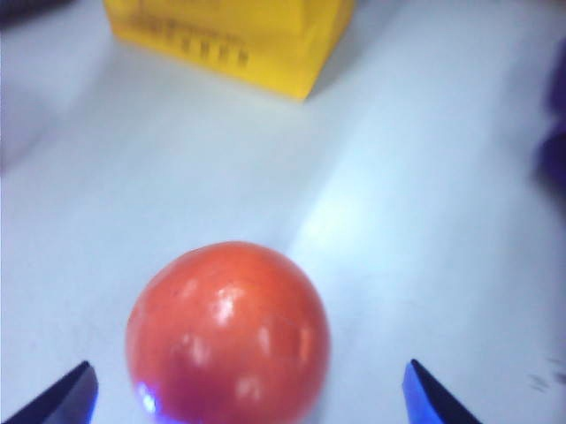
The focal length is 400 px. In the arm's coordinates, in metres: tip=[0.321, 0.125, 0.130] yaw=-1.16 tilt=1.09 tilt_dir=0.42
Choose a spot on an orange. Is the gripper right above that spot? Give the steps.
Orange: pixel (228, 336)
Going straight down, the gripper lands at: (264, 391)
Gap right in the picture ≈ -0.013 m
Gap up in the picture ≈ 0.016 m
Picture right, in the arm's axes = (cos(yaw), sin(yaw)) = (cos(-1.16), sin(-1.16)) = (0.399, -0.917)
Picture up, in the arm's axes = (-sin(yaw), cos(yaw)) = (0.917, 0.399)
Move = gap right × picture right + gap up × picture up = -0.013 × (0.399, -0.917) + 0.016 × (0.917, 0.399) = (0.009, 0.018) m
Goal = tip + move = (0.321, 0.125) + (0.009, 0.018) = (0.330, 0.143) m
Length of the move = √(0.009² + 0.018²) = 0.02012 m
Lined up (within 0.02 m)? 0.02012 ≥ 0.02, so no
